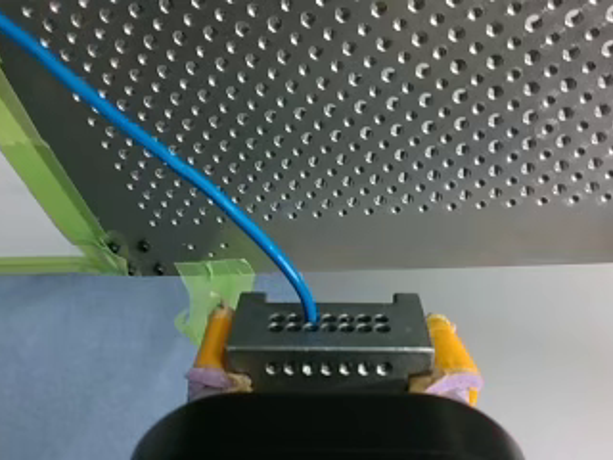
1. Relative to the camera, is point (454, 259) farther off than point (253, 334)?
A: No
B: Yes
B
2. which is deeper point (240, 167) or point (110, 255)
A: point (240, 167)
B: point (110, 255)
B
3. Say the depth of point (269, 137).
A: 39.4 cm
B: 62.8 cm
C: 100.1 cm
A
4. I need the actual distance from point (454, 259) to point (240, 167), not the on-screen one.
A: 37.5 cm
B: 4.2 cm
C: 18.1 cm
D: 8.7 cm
C
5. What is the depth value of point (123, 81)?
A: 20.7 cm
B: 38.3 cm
B
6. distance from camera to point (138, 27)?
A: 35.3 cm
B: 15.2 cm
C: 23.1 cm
A
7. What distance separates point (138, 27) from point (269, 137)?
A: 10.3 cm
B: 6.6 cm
A
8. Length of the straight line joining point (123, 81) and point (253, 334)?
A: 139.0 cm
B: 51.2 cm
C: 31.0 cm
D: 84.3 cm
C
